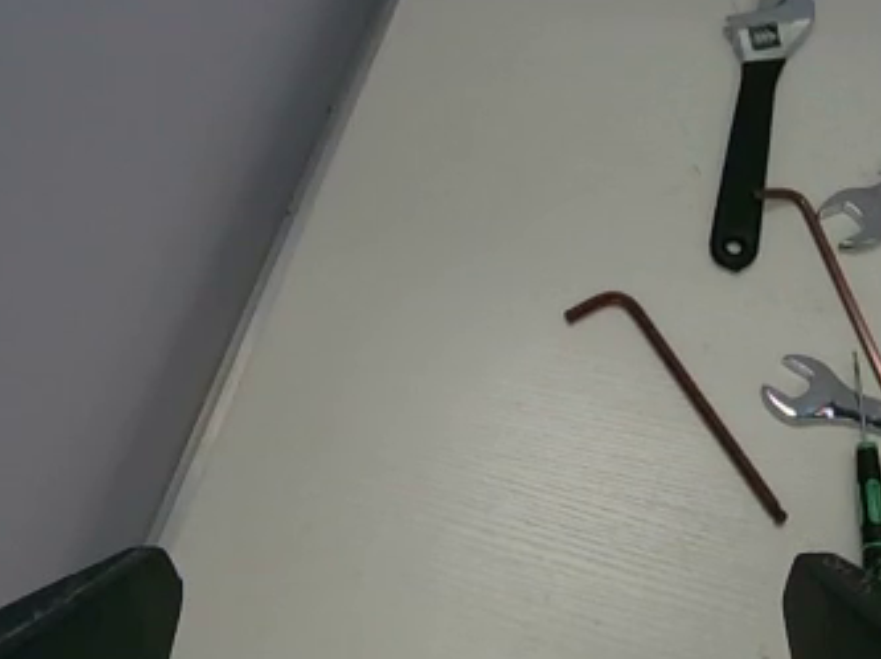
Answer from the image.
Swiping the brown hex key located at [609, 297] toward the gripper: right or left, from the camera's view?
left
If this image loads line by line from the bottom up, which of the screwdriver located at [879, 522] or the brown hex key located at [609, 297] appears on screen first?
the screwdriver
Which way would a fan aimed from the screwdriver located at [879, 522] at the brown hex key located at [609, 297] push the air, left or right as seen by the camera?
left
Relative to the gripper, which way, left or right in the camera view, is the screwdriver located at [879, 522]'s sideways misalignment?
right
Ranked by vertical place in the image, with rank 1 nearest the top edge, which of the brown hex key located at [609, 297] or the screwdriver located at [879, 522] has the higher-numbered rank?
the screwdriver
